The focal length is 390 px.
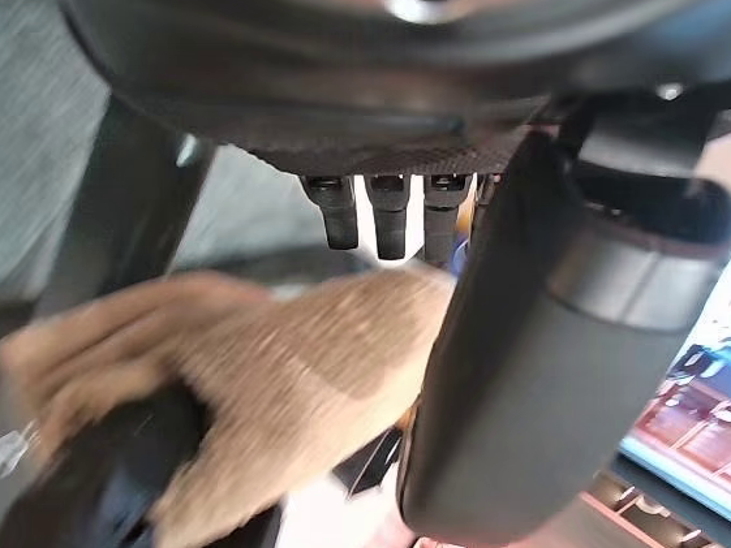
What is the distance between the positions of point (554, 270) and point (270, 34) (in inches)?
1.78

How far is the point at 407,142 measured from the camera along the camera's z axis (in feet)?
0.21

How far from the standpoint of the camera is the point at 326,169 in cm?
9.4

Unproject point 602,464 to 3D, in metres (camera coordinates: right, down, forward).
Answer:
(0.037, 0.030, 0.059)

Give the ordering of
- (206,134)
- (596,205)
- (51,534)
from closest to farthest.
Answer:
(596,205) < (206,134) < (51,534)

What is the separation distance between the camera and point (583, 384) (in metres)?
0.05

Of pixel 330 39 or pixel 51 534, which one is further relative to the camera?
pixel 51 534

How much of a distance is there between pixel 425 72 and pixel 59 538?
134 mm

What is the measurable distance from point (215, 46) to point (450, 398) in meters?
0.06

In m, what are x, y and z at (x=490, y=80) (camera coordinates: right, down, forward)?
(0.016, -0.025, 0.049)

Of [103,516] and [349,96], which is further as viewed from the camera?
[103,516]

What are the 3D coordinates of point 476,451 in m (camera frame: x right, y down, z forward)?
(0.018, 0.029, 0.063)

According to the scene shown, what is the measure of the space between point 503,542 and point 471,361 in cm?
4.3

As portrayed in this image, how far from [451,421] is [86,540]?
4.03 inches

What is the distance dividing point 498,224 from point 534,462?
39 millimetres

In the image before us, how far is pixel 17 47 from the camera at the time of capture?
9.80 inches

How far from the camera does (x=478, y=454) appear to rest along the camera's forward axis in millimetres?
64

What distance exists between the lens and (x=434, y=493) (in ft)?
0.23

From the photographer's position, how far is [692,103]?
4.4 cm

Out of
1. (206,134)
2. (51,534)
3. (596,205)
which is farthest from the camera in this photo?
(51,534)

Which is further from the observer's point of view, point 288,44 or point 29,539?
point 29,539

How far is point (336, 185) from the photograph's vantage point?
12.8 cm

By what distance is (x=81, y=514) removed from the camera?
106 millimetres
